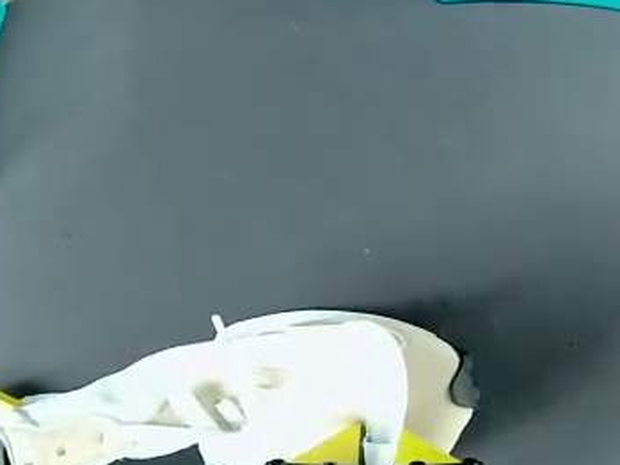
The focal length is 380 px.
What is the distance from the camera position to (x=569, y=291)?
17.5 centimetres

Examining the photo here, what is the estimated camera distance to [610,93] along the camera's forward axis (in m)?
0.201

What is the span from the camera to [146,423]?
0.148 m

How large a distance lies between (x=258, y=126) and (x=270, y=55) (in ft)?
0.175

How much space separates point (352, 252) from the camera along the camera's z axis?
0.623 ft

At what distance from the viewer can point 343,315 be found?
0.170 metres

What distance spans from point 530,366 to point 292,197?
160 mm

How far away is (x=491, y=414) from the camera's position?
165 millimetres

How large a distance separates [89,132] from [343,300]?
20.8 cm

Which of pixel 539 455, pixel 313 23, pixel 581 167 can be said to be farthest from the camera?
pixel 313 23

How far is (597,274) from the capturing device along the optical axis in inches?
6.89

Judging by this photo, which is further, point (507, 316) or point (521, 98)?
point (521, 98)

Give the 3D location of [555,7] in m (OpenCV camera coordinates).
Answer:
(0.187, -0.200, 0.221)

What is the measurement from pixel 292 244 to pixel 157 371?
9.2cm

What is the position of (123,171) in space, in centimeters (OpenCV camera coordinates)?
(-11.8, -4.1, 21.3)

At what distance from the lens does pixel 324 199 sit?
0.197 m

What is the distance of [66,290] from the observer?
201 mm

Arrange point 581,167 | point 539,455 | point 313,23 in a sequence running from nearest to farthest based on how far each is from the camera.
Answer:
point 539,455
point 581,167
point 313,23

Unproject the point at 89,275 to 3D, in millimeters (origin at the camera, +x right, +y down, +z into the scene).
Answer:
(-137, 21, 201)

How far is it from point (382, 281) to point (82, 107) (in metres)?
0.245

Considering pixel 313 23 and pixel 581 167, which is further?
pixel 313 23

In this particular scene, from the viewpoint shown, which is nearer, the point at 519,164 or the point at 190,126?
the point at 519,164

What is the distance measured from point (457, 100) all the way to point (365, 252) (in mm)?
111
